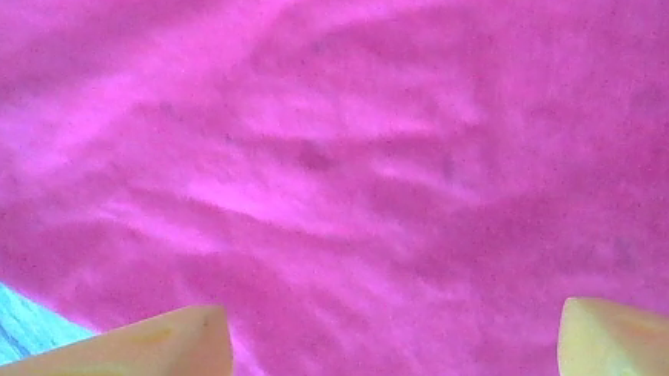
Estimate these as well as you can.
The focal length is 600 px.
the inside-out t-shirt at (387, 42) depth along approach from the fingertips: 3.8 inches.
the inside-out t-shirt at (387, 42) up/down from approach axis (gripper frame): 0.5 inches up.
